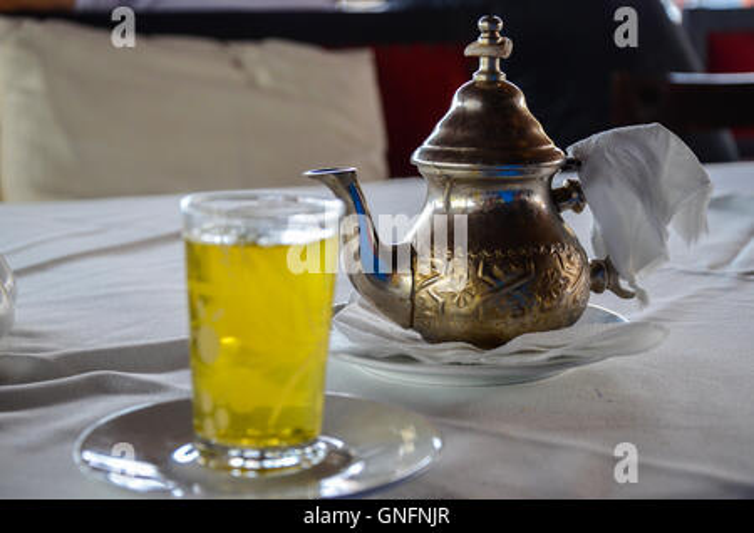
Q1. Length of the straight line joining the glass rim at [268, 213] and the clear drinking glass at [258, 326]? [cm]
A1. The direct distance between the glass rim at [268, 213] and the clear drinking glass at [258, 326] works out to 4.1 centimetres.

Q2. Length of the straight line joining the white saucer at [178, 468] and the teapot lid at [488, 116]? [cm]
A2. The direct distance between the white saucer at [178, 468] and the teapot lid at [488, 116] works out to 22.3 centimetres.

Q3. Length of the straight line joining the brass teapot at [490, 217] and the white paper napkin at [518, 351]? [cm]
A3. The direct distance between the brass teapot at [490, 217] and the white paper napkin at [518, 351] works out to 6.0 centimetres.

Q4. What does the teapot lid at [488, 116] measure lengthwise? [cm]
A4. End to end, the teapot lid at [488, 116] spans about 6.5 centimetres.

Q5. How much is the width of the brass teapot at [490, 217]? [cm]
A5. The span of the brass teapot at [490, 217] from edge to edge is 13.9 centimetres.

Q6. Which would be longer on a tape measure, the clear drinking glass at [258, 326] or the white saucer at [178, 468]?
A6. For the clear drinking glass at [258, 326] versus the white saucer at [178, 468], the larger object is the white saucer.

Q7. Which is farther out, the clear drinking glass at [258, 326] or the teapot lid at [488, 116]?
A7. Of the clear drinking glass at [258, 326] and the teapot lid at [488, 116], the one farther from the camera is the teapot lid.

